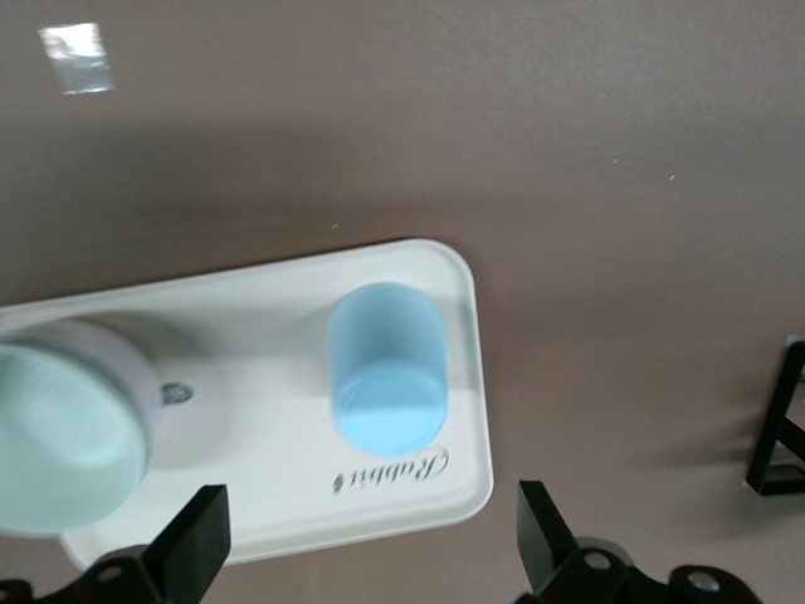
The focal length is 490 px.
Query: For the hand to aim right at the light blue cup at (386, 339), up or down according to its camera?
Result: Looks like up.
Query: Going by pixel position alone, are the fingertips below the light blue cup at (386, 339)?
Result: Yes.
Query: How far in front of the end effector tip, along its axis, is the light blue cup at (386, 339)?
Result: About 77 mm along the axis.
